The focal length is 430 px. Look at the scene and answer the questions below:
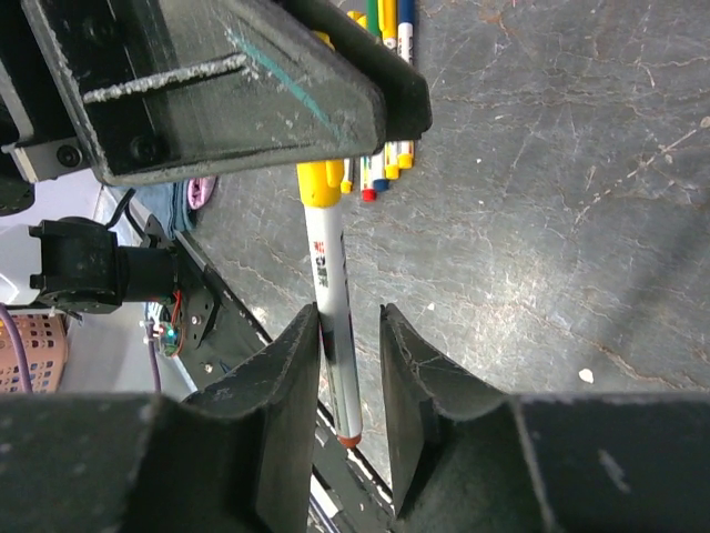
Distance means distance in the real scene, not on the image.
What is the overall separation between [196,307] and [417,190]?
0.288m

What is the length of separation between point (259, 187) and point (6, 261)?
0.719 feet

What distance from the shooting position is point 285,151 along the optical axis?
3.85 inches

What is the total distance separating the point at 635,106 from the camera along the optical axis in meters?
0.211

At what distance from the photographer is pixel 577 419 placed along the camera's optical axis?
34 millimetres

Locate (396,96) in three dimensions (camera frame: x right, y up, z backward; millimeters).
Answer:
(9, 38, -95)

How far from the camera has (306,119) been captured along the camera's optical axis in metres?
0.092

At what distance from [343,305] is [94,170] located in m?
0.081

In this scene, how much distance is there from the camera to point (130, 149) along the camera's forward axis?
11.7 centimetres

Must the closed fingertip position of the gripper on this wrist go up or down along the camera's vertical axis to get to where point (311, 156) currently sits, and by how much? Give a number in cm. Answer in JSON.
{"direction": "up", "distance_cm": 4.1}

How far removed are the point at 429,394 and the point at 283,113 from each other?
0.066m

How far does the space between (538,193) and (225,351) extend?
0.329 m

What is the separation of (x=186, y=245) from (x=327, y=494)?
31.2cm

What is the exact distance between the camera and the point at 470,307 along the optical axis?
0.264 metres

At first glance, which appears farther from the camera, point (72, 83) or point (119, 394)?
point (72, 83)

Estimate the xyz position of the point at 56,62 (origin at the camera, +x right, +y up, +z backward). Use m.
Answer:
(-0.074, 0.051, -0.106)

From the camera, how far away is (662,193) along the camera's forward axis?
20.2cm

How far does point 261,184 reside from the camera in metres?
0.413

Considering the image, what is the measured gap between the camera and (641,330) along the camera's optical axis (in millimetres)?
205

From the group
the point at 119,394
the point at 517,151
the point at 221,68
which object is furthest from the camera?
the point at 517,151

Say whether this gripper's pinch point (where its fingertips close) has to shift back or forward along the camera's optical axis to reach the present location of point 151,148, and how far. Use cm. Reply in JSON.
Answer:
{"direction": "back", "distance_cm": 2.8}

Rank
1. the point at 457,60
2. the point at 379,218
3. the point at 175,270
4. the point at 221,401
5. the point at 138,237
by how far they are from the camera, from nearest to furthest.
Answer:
the point at 221,401 → the point at 457,60 → the point at 379,218 → the point at 175,270 → the point at 138,237

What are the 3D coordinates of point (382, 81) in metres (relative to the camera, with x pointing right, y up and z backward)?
(0.006, 0.041, -0.095)

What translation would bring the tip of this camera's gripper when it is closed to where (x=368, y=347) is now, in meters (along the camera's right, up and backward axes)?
(0.012, -0.041, -0.166)

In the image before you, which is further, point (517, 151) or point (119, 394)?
point (517, 151)

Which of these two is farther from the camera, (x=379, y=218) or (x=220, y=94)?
(x=379, y=218)

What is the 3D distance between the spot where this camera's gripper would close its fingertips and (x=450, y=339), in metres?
0.140
